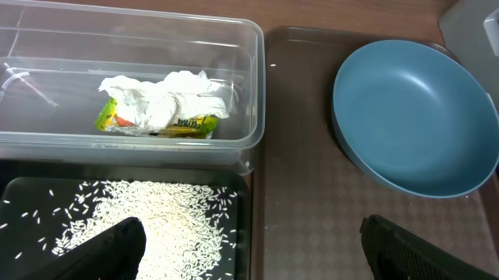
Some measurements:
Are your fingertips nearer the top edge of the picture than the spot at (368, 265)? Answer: yes
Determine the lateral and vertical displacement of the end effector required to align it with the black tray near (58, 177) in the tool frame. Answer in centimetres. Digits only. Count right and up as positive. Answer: -21, -8
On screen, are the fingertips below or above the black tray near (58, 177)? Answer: below
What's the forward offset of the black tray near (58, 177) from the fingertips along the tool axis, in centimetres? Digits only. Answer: 15
